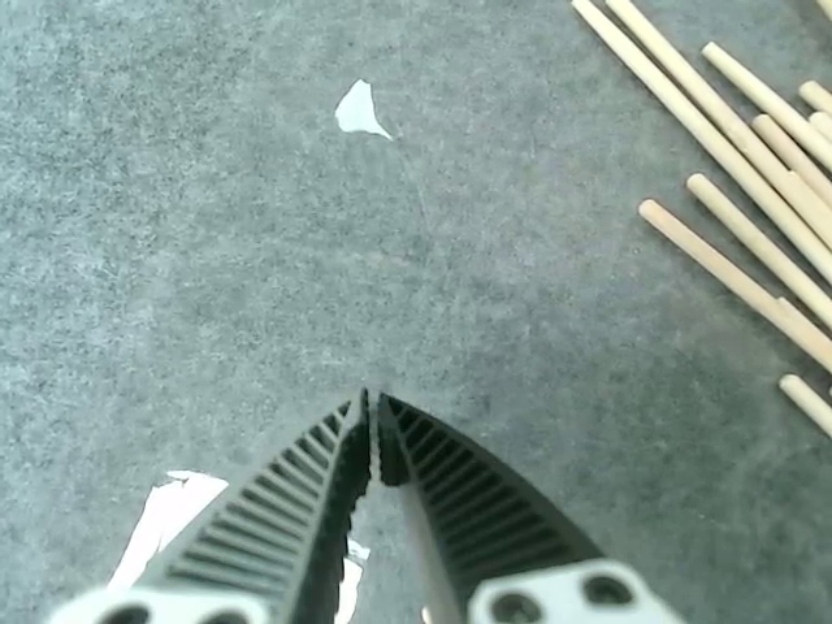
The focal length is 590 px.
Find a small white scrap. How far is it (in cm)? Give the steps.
Position in the image: (356, 109)
Opposite edges: (338, 124), (373, 110)
Size in the image = √((373 - 338)² + (124 - 110)²) = 38 px
Real size ≈ 1.3 cm
Distance = focal length · real size / size in the image = 590 · 1.3 / 38 = 20.2 cm
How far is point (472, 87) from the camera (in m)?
0.200
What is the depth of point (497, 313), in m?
0.185
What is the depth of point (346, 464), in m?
0.107
